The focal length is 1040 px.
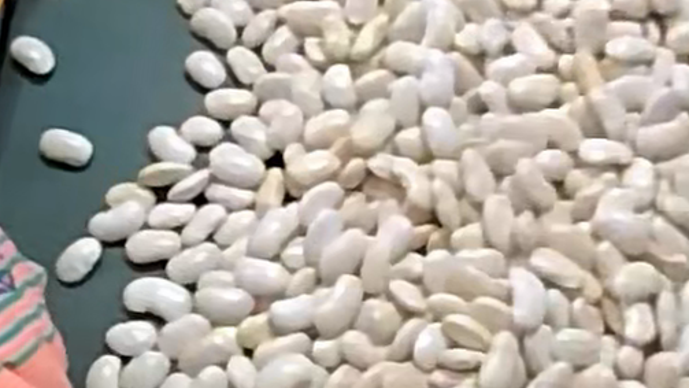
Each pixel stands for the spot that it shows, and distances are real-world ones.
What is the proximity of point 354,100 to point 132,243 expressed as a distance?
0.355ft

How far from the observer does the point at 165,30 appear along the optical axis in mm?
454

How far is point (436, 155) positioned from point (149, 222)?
0.384ft

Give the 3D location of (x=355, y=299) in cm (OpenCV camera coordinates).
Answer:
(0.4, 4.0, 39.9)

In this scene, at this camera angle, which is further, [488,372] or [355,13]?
[355,13]

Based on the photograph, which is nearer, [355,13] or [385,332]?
[385,332]

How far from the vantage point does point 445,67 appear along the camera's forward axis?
17.18 inches

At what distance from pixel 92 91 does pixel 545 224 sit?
19.3 cm

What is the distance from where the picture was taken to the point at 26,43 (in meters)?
0.44

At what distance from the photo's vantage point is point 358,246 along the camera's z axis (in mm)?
404

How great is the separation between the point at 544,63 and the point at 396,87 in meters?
0.06

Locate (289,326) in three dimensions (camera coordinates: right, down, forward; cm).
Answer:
(-2.1, 5.0, 39.1)

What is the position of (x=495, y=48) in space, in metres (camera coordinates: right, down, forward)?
(0.063, -0.061, 0.451)

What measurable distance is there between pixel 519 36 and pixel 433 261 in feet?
0.36

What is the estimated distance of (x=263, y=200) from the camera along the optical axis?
41.6 centimetres

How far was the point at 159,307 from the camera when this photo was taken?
0.40 meters

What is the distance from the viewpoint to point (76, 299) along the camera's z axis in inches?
15.75

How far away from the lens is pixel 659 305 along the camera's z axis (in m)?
0.40

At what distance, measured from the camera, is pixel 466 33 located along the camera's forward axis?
17.77 inches

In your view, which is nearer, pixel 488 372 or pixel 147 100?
pixel 488 372

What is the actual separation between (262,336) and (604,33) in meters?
0.19
